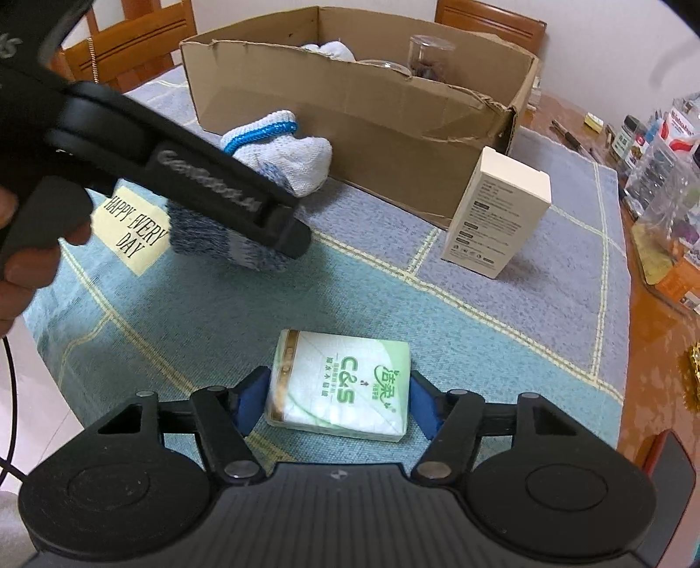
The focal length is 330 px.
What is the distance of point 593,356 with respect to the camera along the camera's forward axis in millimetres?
170

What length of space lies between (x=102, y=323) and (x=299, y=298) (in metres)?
0.137

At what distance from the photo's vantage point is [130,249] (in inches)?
8.21

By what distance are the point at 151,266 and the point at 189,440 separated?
0.415 feet

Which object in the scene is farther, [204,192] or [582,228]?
[582,228]

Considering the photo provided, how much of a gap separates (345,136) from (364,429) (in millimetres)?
180

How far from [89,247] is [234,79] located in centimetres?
18.3

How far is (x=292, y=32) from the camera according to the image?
302 mm

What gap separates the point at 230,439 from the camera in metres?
0.067

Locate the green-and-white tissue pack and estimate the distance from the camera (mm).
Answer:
[341, 388], 128 mm

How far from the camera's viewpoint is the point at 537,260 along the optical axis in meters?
0.210

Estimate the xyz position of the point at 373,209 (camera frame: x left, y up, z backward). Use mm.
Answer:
(-24, 65, -229)

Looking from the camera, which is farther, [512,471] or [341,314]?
[341,314]

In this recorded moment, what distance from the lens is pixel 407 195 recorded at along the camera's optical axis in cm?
21.5

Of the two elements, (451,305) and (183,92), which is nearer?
(451,305)

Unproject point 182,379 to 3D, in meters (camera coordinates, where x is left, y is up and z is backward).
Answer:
(0.087, -0.044, -0.161)

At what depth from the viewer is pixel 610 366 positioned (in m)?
0.165

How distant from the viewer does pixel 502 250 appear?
0.576ft
